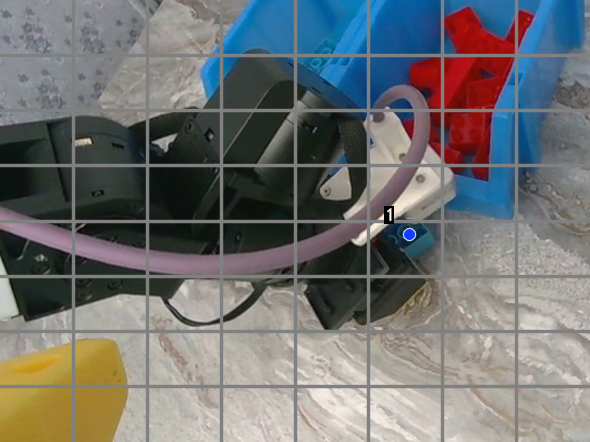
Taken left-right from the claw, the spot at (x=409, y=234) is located 0.032 m right.
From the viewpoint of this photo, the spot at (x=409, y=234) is 0.408 m away.
